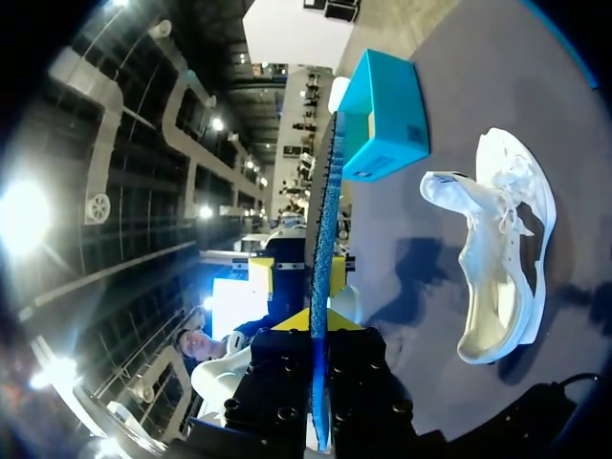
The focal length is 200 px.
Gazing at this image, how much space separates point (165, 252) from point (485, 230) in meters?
6.699

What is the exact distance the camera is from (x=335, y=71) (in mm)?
4490

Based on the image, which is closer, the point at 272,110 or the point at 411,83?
the point at 411,83

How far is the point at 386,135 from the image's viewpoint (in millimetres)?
353

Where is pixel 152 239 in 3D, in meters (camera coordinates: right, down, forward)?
(-4.707, 0.123, 4.246)

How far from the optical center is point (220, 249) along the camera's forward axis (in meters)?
6.705

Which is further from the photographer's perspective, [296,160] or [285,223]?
[296,160]

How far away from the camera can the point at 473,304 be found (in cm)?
17.4

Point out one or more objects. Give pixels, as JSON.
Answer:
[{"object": "insole", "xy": [322, 239]}]

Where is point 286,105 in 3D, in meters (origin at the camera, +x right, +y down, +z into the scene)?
(-1.185, -4.655, 6.101)

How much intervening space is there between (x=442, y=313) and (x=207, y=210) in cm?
757.0

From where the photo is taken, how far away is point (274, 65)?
4.828 metres

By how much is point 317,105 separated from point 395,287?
729.5 cm

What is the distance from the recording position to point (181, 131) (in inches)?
176.72

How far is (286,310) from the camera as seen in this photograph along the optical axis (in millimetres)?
232

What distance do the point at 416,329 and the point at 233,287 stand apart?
1824 millimetres

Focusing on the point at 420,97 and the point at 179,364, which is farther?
the point at 179,364

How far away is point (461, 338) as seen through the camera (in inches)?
9.99
